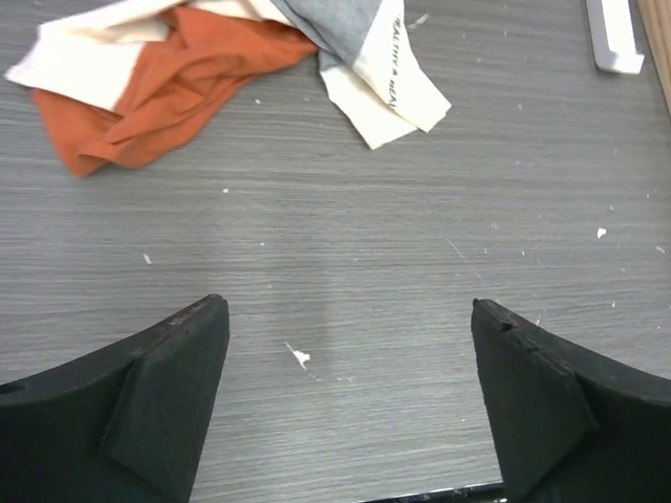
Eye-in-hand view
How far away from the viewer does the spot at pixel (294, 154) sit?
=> Roughly 13.3 inches
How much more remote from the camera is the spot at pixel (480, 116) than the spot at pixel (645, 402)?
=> Roughly 12.5 inches
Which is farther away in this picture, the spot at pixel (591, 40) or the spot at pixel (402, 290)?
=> The spot at pixel (591, 40)
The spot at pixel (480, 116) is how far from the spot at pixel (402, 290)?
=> Roughly 6.5 inches
